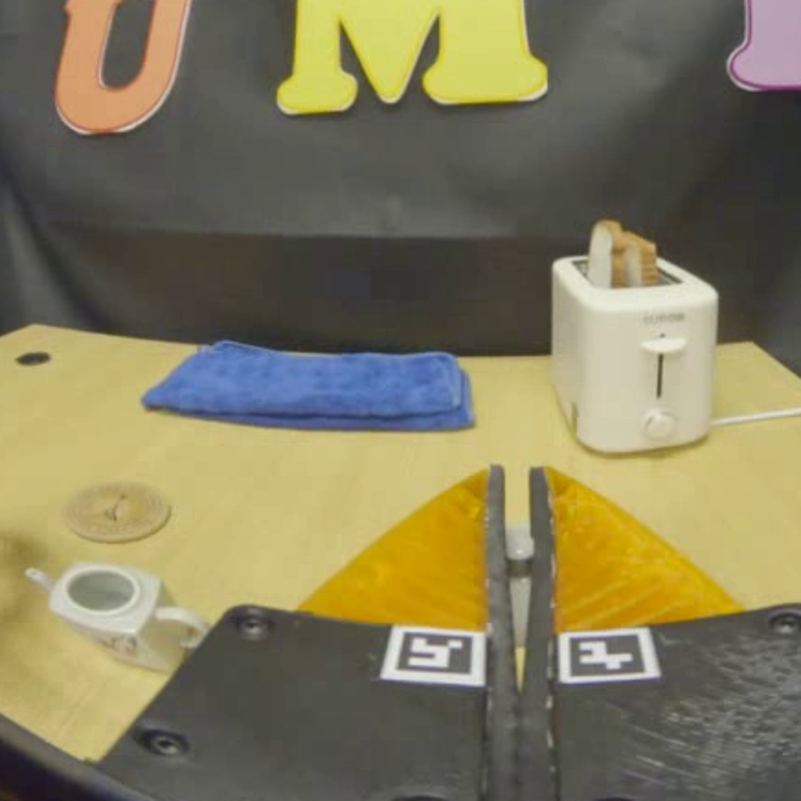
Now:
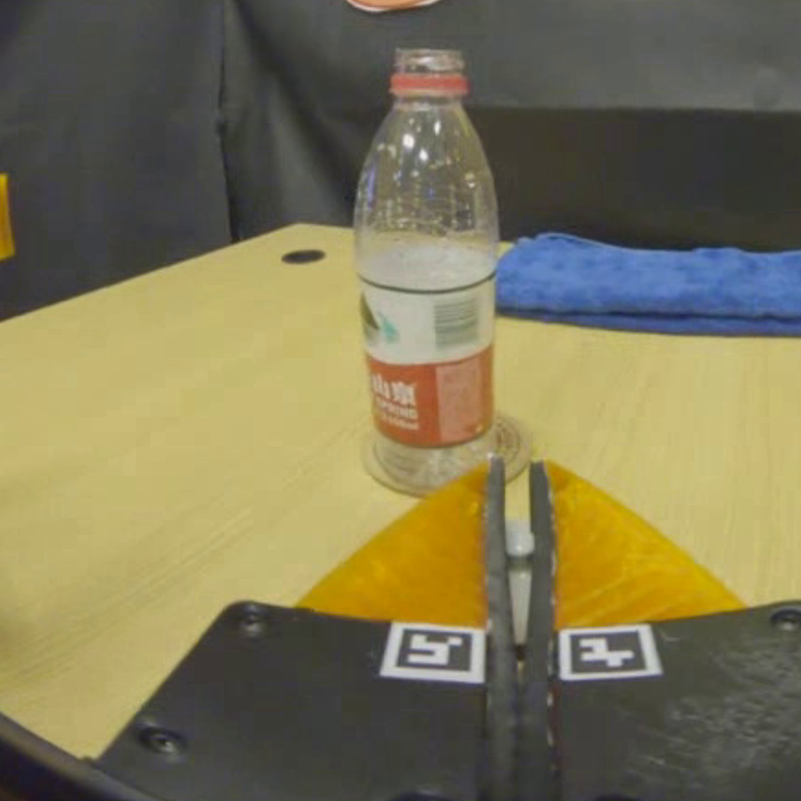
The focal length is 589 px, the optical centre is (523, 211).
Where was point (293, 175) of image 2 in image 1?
[29, 279]
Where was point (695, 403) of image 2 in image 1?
[293, 492]
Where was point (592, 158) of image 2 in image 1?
[252, 275]
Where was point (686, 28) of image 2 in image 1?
[328, 160]
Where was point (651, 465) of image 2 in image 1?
[246, 538]
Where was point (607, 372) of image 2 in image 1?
[236, 466]
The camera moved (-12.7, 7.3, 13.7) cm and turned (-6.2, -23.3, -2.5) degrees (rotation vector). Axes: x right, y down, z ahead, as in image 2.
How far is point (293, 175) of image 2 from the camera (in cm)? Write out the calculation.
Same point in image 1: (29, 279)
Lens distortion: too large to triangulate
Depth: about 93.3 cm
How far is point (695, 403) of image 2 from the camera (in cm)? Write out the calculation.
Same point in image 1: (293, 492)
Lens distortion: too large to triangulate
Depth: about 34.9 cm
